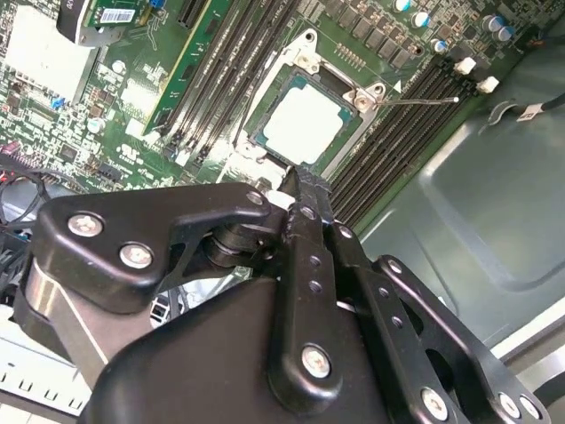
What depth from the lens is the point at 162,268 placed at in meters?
0.070

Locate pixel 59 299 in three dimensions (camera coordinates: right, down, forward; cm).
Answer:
(-4.2, 1.6, 6.5)

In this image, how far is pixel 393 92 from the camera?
0.233 metres

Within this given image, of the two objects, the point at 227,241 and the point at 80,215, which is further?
the point at 227,241

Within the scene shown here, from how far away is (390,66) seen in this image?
8.83 inches

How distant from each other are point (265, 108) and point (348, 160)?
70mm

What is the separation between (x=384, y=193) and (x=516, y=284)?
0.125 m

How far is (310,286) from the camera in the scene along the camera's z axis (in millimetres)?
81

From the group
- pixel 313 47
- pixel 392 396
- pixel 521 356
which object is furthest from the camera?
pixel 313 47

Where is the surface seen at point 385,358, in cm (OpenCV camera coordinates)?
(2.2, 3.1, 7.4)

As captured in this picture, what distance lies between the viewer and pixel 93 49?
0.703 ft

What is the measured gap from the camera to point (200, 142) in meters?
0.247

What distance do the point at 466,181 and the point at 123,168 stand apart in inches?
9.31

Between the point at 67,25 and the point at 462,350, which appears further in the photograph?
the point at 67,25

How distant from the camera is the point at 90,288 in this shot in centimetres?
6.4

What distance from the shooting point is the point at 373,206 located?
0.897 feet

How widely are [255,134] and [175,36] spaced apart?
79 millimetres
